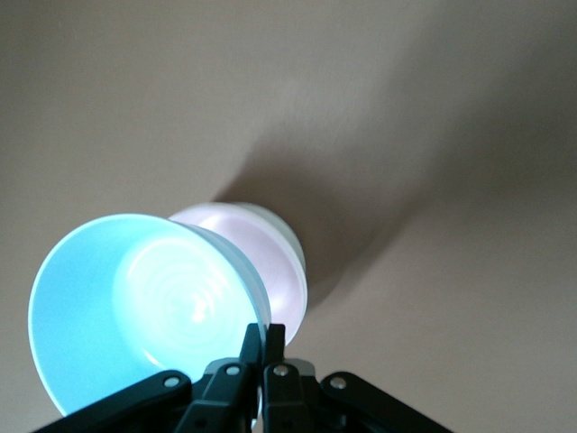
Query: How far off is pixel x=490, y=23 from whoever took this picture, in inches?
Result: 7.8 inches
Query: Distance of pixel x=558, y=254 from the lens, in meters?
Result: 0.223 meters
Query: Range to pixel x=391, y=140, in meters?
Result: 0.231 meters
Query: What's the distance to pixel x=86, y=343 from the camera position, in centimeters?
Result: 18.1 centimeters
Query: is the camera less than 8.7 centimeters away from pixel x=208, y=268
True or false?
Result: false
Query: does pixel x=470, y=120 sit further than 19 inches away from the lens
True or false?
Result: false
